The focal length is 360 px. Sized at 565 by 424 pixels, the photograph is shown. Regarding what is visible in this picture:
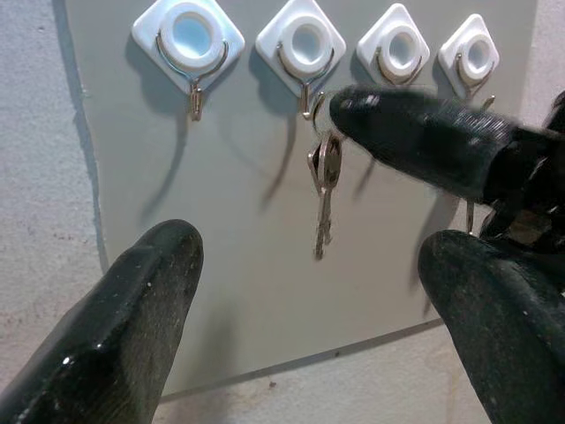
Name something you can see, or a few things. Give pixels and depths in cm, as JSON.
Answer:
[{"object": "keys", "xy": [324, 190], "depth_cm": 20.3}, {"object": "grey wall panel", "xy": [229, 291], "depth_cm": 19.8}]

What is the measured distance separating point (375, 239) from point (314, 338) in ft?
0.242

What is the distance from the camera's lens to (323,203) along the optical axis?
0.672 ft

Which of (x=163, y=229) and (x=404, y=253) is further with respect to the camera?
(x=404, y=253)

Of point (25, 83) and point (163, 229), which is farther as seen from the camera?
point (25, 83)

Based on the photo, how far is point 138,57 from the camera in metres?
0.155

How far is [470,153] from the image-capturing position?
108 millimetres

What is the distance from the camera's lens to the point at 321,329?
229mm

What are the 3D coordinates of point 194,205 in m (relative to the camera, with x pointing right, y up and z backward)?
(-0.046, 0.003, -0.180)

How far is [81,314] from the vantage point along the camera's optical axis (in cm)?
5.9

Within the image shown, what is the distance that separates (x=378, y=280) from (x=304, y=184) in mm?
87

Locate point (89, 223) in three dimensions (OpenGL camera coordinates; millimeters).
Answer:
(-91, -5, -166)

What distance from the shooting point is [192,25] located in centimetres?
15.6

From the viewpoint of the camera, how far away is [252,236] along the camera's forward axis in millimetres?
195

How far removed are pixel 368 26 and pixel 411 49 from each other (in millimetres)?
28

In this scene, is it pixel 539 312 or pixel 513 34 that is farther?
pixel 513 34

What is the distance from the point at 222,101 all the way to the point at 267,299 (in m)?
0.111

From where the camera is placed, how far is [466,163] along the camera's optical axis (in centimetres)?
10.9
